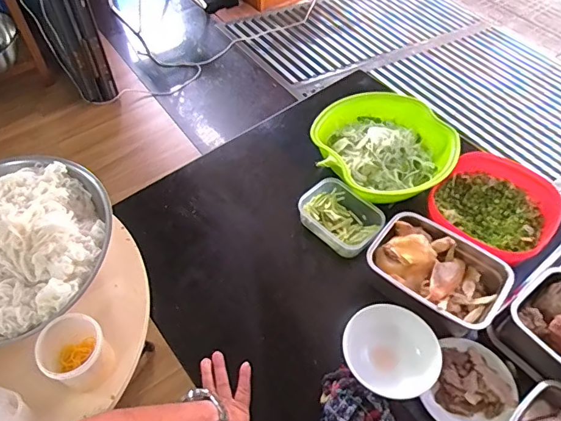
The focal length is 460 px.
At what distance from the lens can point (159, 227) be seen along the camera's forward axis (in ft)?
2.90

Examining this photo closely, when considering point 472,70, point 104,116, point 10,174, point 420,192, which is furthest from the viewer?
point 472,70

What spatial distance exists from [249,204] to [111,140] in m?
1.13

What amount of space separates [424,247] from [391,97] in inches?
14.37

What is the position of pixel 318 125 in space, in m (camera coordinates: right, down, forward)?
(0.079, -0.176, 0.962)

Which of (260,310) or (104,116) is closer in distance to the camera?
(260,310)

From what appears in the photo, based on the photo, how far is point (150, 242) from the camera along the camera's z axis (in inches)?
33.95

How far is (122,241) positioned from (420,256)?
522 millimetres

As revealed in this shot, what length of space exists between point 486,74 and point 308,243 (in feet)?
5.96

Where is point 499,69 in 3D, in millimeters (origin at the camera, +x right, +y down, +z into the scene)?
(1046, -675, 2285)

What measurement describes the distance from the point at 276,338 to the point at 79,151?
1.34m

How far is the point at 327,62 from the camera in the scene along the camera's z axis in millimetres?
2309

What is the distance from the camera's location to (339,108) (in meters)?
0.98

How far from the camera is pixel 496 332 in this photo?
785mm

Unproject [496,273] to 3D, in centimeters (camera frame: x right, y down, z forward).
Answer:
(36.3, 10.6, 80.2)

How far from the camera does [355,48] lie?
7.817ft

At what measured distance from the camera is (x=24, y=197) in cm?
74.7

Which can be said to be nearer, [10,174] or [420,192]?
[10,174]

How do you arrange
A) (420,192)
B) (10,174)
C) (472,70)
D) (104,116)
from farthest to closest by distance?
(472,70), (104,116), (420,192), (10,174)

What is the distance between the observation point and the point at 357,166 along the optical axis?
928mm

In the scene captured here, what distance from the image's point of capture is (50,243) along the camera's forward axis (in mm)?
698

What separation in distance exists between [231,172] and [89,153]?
101.2 centimetres
